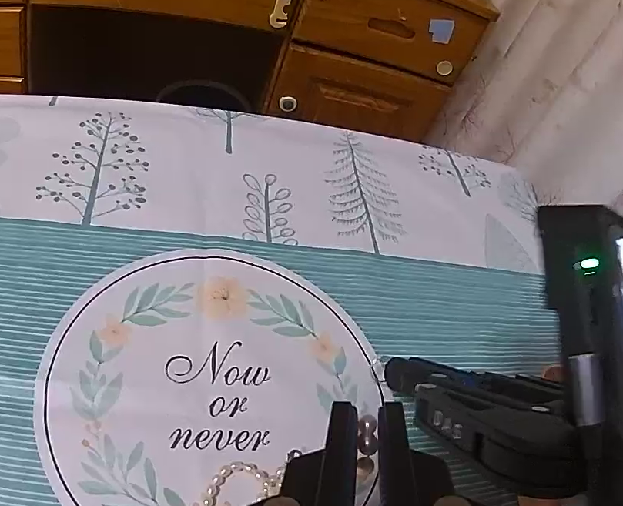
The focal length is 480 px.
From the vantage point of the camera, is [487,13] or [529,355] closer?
[529,355]

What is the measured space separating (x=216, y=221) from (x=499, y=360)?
22.8 centimetres

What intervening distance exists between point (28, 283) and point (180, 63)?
676 millimetres

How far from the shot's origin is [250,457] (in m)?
0.23

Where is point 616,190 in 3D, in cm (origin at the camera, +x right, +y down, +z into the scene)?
(39.3, -8.9, 52.0)

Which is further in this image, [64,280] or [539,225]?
[64,280]

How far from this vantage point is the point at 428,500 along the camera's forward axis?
79 mm

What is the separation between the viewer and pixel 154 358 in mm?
252

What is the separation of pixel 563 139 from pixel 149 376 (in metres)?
0.61

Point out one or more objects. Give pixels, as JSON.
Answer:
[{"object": "pearl necklace", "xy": [236, 488]}]

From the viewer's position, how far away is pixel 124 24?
0.74 metres

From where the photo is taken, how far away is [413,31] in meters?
0.79

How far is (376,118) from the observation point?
0.94 meters

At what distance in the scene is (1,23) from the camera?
677 mm

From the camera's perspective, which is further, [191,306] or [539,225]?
[191,306]

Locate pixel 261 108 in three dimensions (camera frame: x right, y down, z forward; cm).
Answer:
(-10.4, -29.0, 91.7)

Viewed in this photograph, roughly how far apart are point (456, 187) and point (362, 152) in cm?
9.9

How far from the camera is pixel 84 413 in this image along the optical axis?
0.724 ft
